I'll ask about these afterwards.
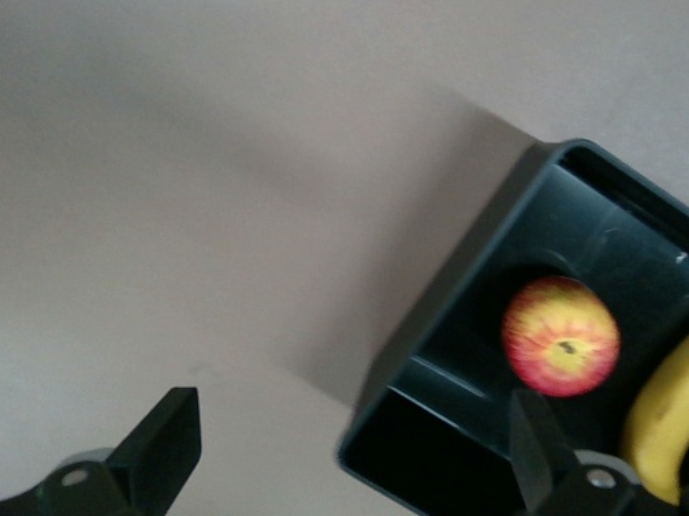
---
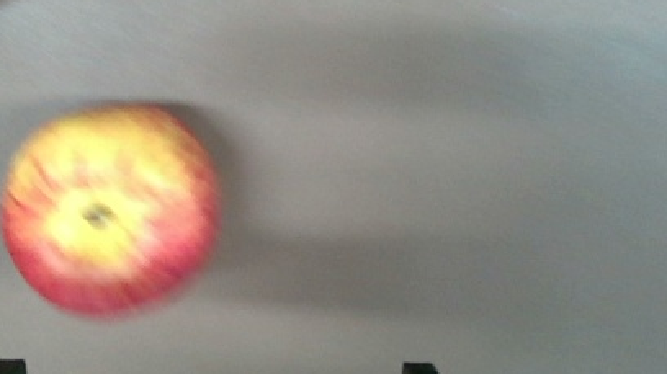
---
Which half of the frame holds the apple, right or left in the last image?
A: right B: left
B
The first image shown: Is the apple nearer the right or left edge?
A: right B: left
A
